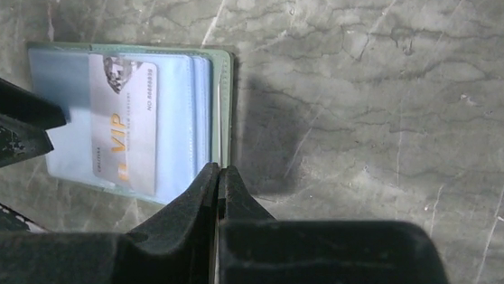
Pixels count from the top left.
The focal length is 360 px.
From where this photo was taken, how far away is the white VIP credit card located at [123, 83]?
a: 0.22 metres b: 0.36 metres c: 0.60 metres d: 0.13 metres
a
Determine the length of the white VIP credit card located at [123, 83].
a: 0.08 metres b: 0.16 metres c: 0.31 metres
a
